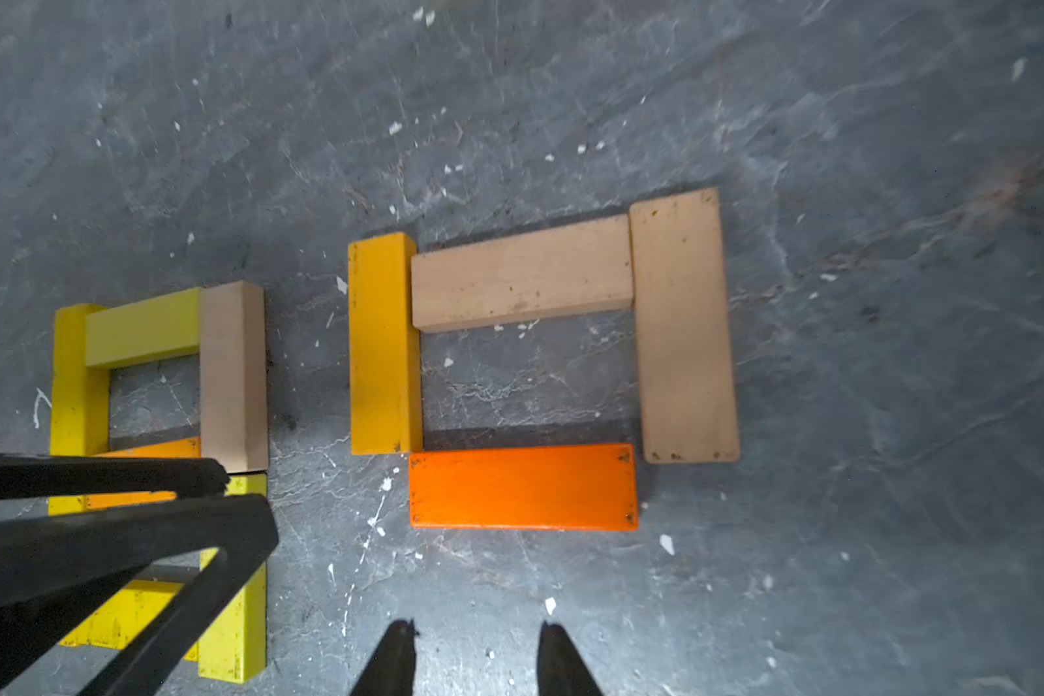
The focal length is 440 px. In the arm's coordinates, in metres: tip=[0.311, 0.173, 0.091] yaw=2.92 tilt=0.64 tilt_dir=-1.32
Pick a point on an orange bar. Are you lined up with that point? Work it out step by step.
Orange bar: at (549, 488)
Where the gripper would land if it went straight down: (554, 548)
Error right in the image ≈ 0.001 m
Error up in the image ≈ 0.024 m
Image right, in the arm's axes = (cos(yaw), sin(yaw)) = (cos(2.92), sin(2.92)) = (-0.976, 0.220)
Image up, in the arm's axes = (-sin(yaw), cos(yaw)) = (-0.220, -0.976)
Move = error right × image right + error up × image up = 0.001 × (-0.976, 0.220) + 0.024 × (-0.220, -0.976) = (-0.006, -0.023) m
New position = tip + move = (0.311, 0.173) + (-0.006, -0.023) = (0.305, 0.150) m
Distance to move = √((-0.006)² + (-0.023)²) = 0.024 m
Lined up (within 0.02 m)? 0.024 ≥ 0.02, so no
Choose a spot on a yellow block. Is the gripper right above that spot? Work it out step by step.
Yellow block: at (380, 259)
Where the gripper would land if it went straight down: (554, 548)
Error right in the image ≈ -0.073 m
Error up in the image ≈ 0.115 m
Image right, in the arm's axes = (cos(yaw), sin(yaw)) = (cos(2.92), sin(2.92)) = (-0.976, 0.220)
Image up, in the arm's axes = (-sin(yaw), cos(yaw)) = (-0.220, -0.976)
Move = error right × image right + error up × image up = -0.073 × (-0.976, 0.220) + 0.115 × (-0.220, -0.976) = (0.046, -0.128) m
New position = tip + move = (0.311, 0.173) + (0.046, -0.128) = (0.357, 0.045) m
Distance to move = √(0.046² + (-0.128)²) = 0.136 m
Lined up (within 0.02 m)? 0.136 ≥ 0.02, so no
